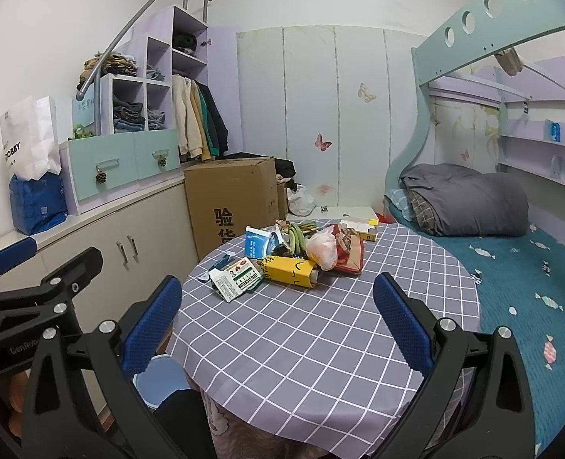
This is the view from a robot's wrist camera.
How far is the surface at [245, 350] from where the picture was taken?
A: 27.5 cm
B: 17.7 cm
A
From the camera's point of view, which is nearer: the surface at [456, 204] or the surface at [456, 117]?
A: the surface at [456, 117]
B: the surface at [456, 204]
B
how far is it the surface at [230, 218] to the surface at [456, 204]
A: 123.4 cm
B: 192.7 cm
A
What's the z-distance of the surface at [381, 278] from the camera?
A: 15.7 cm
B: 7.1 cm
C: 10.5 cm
C
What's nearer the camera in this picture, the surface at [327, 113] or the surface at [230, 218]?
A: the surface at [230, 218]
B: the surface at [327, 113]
A
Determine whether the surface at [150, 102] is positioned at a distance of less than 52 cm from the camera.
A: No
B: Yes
A
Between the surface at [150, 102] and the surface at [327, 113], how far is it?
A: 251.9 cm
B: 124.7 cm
B
